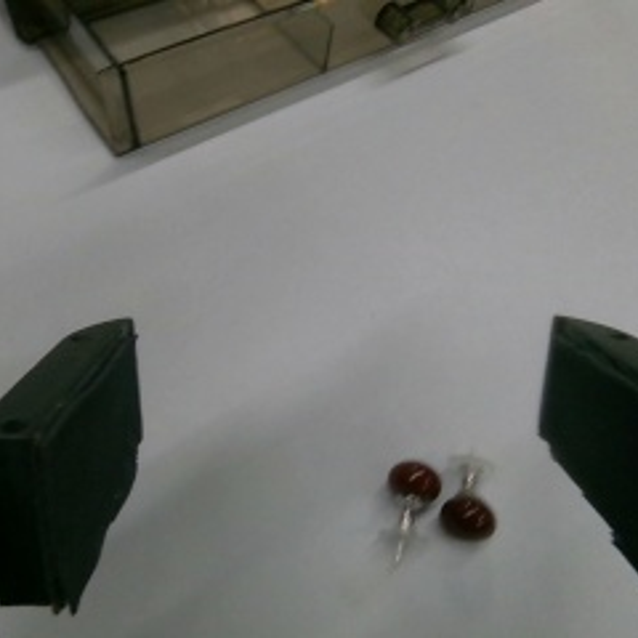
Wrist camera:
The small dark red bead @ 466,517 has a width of 11 mm.
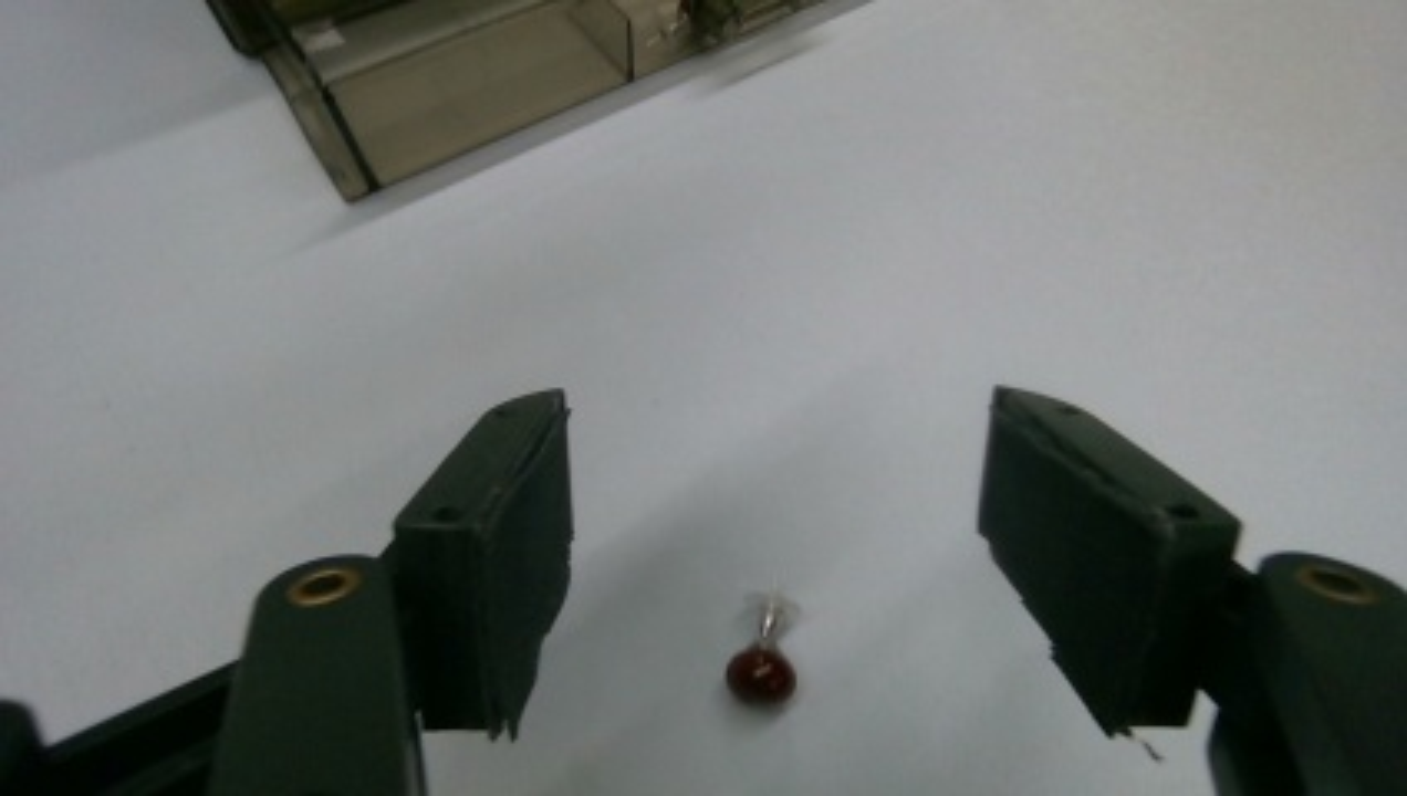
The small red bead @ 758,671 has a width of 11 mm.
